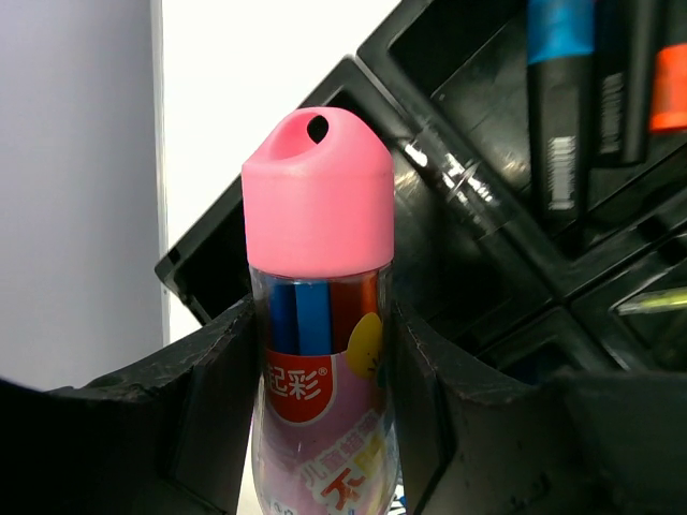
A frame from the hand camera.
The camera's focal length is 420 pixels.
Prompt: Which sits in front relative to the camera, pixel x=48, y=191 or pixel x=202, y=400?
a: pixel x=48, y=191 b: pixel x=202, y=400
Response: b: pixel x=202, y=400

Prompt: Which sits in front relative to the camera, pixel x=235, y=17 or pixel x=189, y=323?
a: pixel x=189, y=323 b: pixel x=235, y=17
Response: b: pixel x=235, y=17

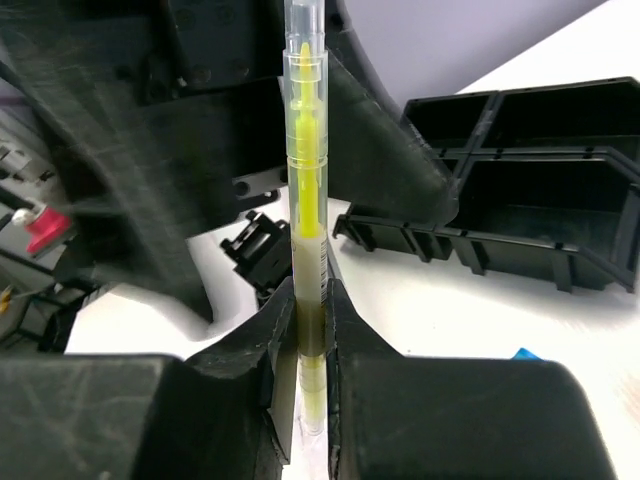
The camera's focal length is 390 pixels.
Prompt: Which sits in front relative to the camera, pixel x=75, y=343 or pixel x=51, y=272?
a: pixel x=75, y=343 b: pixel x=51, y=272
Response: a: pixel x=75, y=343

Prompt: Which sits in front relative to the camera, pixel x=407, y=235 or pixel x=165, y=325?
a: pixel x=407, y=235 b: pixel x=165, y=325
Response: a: pixel x=407, y=235

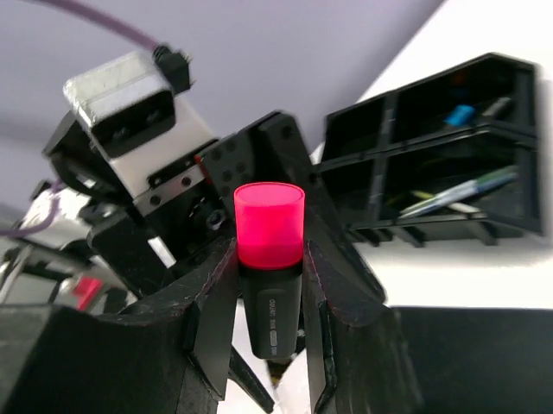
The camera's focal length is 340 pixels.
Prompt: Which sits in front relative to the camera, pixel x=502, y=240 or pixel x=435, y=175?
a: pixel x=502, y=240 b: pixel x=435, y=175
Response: a: pixel x=502, y=240

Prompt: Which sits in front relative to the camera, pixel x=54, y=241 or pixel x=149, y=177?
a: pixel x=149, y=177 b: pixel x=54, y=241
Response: a: pixel x=149, y=177

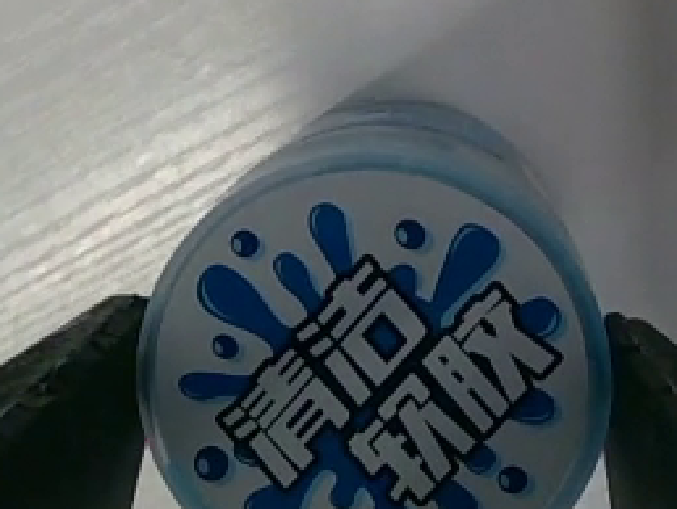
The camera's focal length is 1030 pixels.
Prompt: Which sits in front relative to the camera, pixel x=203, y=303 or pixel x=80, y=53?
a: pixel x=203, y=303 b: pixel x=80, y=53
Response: a: pixel x=203, y=303

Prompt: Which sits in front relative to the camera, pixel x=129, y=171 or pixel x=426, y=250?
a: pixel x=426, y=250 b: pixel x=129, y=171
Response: a: pixel x=426, y=250

